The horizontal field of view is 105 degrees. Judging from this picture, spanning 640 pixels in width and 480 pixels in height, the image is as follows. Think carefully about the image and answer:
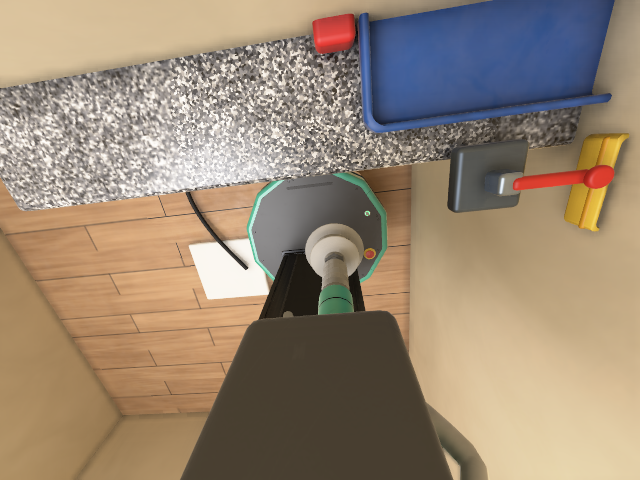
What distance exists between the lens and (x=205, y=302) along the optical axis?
4.628ft

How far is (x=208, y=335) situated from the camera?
1.50 m

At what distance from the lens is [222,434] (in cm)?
3.2

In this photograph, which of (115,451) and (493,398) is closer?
(493,398)

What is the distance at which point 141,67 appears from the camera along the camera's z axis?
33.3 centimetres

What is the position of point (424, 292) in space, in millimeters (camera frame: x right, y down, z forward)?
(456, 229, 1078)

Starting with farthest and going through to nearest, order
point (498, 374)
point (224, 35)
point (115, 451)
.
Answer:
point (115, 451) > point (498, 374) > point (224, 35)

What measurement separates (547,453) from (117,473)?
2.20 m

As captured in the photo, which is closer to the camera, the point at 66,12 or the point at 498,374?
the point at 66,12

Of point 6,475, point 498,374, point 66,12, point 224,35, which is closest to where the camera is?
point 66,12

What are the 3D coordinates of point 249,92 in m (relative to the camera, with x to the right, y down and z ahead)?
(-0.097, -0.202, 0.339)

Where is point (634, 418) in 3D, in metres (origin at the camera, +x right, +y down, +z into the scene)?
(0.387, 0.220, 0.304)

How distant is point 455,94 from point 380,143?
0.356 ft

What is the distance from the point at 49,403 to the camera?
141.1 cm

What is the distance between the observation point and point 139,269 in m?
1.34

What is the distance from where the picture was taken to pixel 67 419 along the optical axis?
1490 mm

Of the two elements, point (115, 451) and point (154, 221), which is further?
point (115, 451)

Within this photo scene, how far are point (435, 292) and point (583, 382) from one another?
579 millimetres

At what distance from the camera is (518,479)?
54.8 centimetres

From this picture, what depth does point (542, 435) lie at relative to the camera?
1.515 ft

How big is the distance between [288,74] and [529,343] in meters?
0.62

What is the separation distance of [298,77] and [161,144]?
0.738ft

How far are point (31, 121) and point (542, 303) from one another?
864 mm
